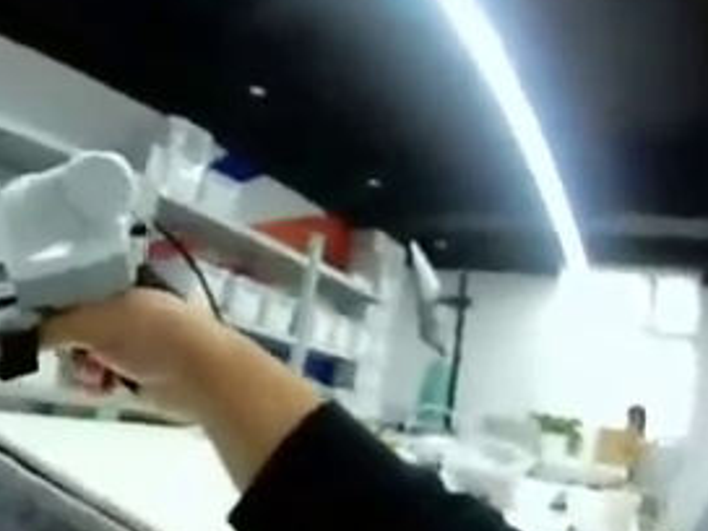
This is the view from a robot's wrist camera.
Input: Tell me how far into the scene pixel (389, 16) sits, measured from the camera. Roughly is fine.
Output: 2.8m
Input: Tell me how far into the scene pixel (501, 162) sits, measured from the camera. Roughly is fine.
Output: 4.3m
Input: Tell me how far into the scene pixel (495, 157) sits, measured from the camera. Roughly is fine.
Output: 4.2m
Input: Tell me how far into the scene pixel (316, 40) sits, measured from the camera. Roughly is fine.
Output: 3.1m
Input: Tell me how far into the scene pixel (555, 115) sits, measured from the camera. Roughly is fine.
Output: 3.6m
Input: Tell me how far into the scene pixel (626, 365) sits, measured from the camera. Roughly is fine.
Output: 5.0m
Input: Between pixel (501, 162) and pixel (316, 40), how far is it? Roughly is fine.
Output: 1.9m
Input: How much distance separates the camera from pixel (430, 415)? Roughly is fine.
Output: 2.1m
